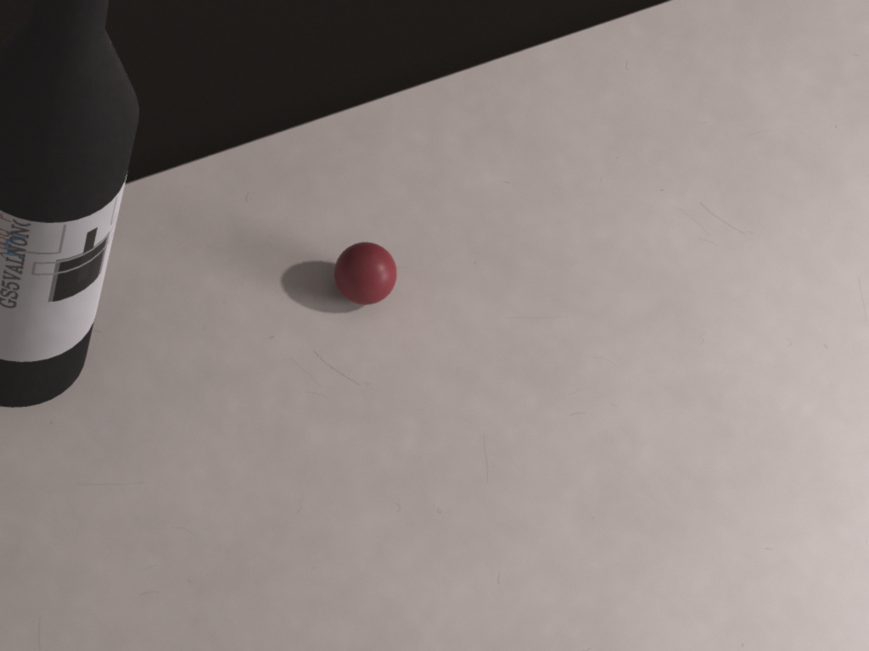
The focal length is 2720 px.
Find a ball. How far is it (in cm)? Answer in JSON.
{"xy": [365, 273], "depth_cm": 137.6}
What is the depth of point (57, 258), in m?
1.22
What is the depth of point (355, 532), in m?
1.32
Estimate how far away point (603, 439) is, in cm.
138.6
